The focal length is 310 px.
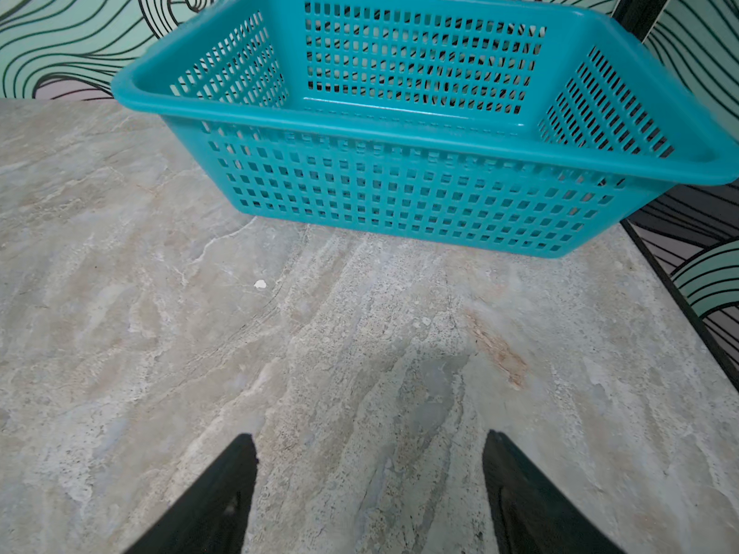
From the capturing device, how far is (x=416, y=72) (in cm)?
34.4

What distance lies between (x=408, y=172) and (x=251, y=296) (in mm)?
135

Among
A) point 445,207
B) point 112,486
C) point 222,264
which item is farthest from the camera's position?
point 222,264

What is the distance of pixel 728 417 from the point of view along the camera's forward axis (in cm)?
19.1

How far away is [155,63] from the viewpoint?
0.632ft

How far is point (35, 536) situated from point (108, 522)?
3.0 centimetres

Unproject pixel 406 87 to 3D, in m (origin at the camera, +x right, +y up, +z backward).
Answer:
(0.042, 0.203, -0.356)

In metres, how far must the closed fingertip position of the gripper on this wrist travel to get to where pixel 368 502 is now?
0.084

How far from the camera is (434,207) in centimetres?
22.3

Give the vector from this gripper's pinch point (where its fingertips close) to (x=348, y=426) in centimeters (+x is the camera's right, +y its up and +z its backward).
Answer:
(-1.0, -2.9, -8.2)

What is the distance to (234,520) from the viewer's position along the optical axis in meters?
0.083

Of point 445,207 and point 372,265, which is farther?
point 372,265

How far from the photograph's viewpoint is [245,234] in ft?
0.836

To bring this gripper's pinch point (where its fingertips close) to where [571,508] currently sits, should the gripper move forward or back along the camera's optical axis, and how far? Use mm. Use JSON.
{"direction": "back", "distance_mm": 38}

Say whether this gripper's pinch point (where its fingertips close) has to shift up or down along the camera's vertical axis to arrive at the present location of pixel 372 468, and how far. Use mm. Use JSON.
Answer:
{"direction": "down", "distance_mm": 45}

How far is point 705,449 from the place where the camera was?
0.589ft

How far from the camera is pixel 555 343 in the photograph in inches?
8.39

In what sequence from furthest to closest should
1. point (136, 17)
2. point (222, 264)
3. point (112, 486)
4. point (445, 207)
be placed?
point (136, 17) → point (222, 264) → point (445, 207) → point (112, 486)

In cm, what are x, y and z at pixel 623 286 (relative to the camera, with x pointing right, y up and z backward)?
(19.7, -0.6, -24.4)

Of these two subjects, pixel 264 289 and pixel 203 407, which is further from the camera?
pixel 264 289

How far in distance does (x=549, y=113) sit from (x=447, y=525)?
1.212 feet

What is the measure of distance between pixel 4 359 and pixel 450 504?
27.0cm

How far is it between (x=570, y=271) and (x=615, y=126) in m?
0.109

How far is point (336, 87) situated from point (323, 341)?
0.300 m

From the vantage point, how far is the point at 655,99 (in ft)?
0.685

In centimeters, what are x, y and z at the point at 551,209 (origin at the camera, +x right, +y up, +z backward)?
(11.7, 4.1, -20.2)

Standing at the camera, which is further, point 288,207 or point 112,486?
point 288,207
